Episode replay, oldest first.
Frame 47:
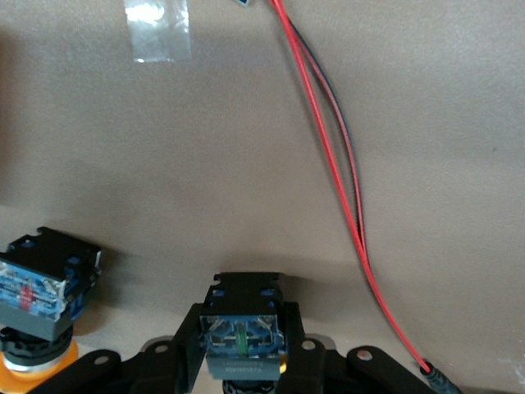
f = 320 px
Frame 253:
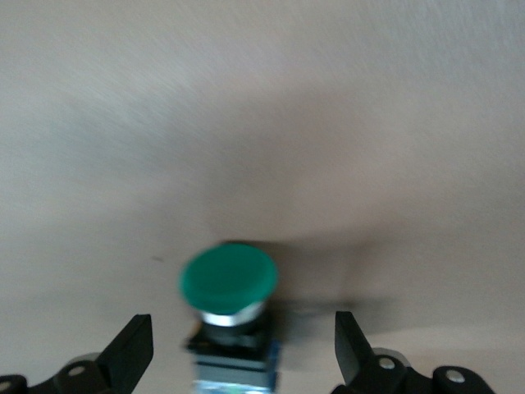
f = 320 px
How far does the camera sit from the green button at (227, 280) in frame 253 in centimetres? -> Somewhere near 12.1 centimetres.
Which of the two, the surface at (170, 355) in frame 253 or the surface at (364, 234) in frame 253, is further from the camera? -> It's the surface at (170, 355) in frame 253.
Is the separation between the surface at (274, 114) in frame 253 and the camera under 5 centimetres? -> no
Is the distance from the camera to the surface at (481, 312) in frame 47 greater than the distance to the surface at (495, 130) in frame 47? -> yes
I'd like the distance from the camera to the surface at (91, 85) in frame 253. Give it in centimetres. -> I'd say 12.2 centimetres.
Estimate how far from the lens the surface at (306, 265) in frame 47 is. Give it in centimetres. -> I'd say 15.1 centimetres.
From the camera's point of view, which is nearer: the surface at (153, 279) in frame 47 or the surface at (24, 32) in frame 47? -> I'd say the surface at (24, 32) in frame 47.
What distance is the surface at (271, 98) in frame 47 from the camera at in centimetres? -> It's 12.3 centimetres away.
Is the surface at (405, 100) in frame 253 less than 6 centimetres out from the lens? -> no
